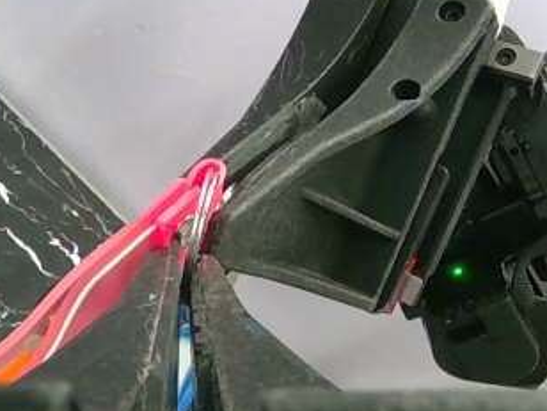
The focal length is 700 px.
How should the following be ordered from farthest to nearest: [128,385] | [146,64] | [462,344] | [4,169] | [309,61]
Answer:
[146,64], [4,169], [462,344], [309,61], [128,385]

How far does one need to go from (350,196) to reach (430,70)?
42 mm

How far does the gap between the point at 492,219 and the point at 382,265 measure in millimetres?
120

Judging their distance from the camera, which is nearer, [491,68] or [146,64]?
[491,68]

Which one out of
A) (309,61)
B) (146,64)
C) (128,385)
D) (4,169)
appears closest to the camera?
(128,385)

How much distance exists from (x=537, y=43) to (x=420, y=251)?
1.541ft

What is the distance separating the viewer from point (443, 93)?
0.214 meters

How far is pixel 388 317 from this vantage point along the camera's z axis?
2.589 feet

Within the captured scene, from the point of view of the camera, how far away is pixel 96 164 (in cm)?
77.6

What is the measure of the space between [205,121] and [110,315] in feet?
2.116

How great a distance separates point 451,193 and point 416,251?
22 millimetres

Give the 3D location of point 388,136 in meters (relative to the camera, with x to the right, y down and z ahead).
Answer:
(0.034, -0.021, 0.215)

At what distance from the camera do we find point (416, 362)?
0.802 m

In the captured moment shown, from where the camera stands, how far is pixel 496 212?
0.312m

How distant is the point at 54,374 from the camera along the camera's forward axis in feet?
0.269

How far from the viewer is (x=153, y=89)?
2.413ft

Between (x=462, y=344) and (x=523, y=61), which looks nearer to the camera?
(x=523, y=61)

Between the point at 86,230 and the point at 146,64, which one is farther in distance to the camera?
the point at 146,64

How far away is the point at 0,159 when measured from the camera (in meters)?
0.646

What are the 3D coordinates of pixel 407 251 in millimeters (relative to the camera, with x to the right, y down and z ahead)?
(40, 14, 218)

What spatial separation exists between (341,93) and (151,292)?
0.390 ft

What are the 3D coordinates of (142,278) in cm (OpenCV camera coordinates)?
(-2.4, 1.3, 12.5)

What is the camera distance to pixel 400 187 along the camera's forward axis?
0.701 ft
